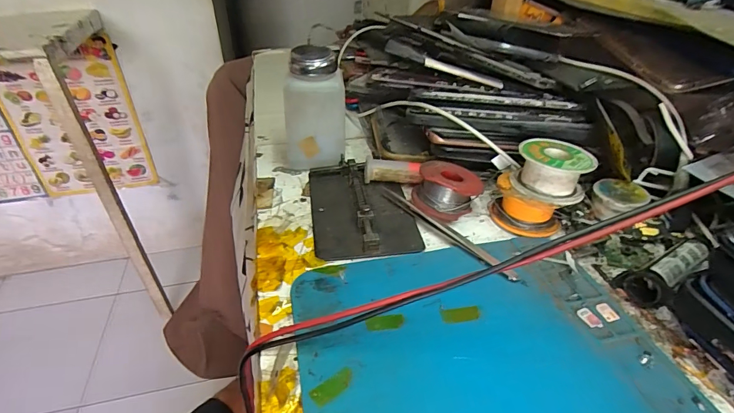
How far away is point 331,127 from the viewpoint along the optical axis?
0.346 meters

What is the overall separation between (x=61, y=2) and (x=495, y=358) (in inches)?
60.61

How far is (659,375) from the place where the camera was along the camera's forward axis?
0.212 m

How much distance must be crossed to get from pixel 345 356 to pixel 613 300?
174 millimetres

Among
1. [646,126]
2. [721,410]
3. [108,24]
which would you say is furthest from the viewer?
[108,24]

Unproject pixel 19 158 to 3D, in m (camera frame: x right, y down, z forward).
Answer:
(-1.155, -0.160, 1.318)

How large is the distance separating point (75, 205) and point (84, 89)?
0.444 meters

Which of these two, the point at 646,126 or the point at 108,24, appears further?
the point at 108,24

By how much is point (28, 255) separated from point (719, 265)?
2037mm

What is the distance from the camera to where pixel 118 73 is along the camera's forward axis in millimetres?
1265

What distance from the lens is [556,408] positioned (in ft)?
0.644

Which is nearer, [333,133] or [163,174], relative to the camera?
[333,133]

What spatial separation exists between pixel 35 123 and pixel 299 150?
1377 millimetres

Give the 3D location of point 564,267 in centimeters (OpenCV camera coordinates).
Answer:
(13.7, 4.2, 27.6)

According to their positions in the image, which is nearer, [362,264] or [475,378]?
[475,378]

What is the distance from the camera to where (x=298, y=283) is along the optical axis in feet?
0.847

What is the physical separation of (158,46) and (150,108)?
0.210 meters

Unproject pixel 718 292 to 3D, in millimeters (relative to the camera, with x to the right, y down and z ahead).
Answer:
(183, 45, 208)

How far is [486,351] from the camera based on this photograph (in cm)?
22.0

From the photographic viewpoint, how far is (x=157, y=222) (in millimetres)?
1562

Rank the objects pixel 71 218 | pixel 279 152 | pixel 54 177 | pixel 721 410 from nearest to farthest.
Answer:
pixel 721 410 → pixel 279 152 → pixel 54 177 → pixel 71 218

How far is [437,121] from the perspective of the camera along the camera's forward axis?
0.357 metres

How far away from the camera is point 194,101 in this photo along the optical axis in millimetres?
1328
